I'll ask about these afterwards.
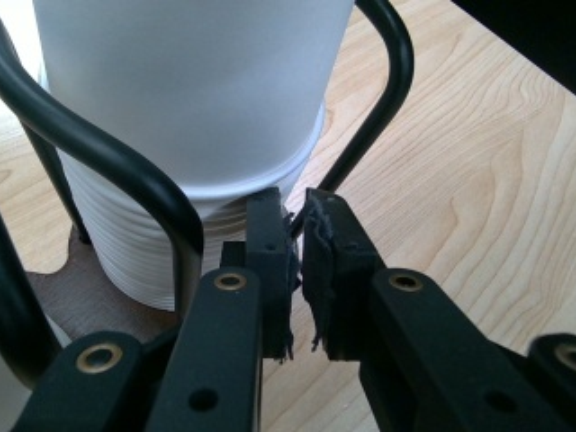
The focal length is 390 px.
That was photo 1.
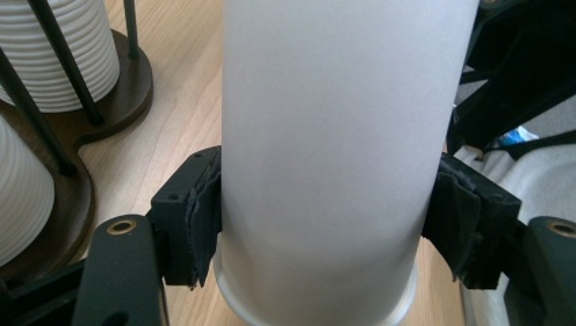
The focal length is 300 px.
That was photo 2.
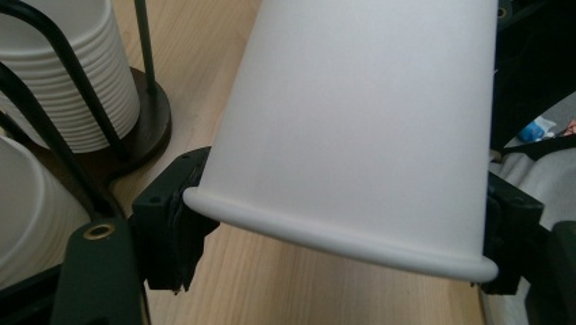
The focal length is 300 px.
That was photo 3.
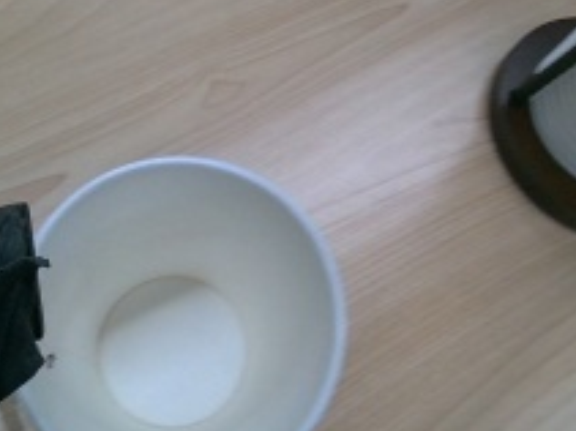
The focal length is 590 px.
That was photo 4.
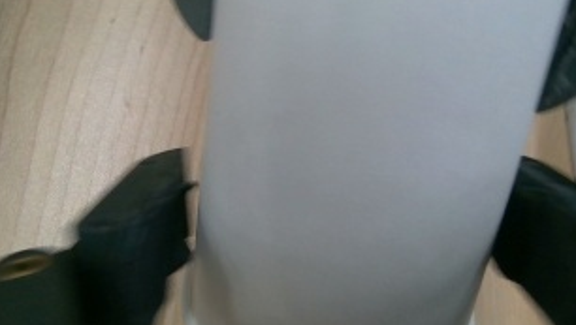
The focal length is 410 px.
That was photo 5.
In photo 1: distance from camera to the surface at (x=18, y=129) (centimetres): 19.8
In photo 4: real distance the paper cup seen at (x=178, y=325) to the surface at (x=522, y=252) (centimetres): 14.7
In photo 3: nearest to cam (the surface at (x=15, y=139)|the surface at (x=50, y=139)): surface at (x=50, y=139)
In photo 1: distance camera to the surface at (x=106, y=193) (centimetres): 8.5
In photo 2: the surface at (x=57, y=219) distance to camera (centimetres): 15.9
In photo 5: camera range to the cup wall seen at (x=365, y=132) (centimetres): 5.3
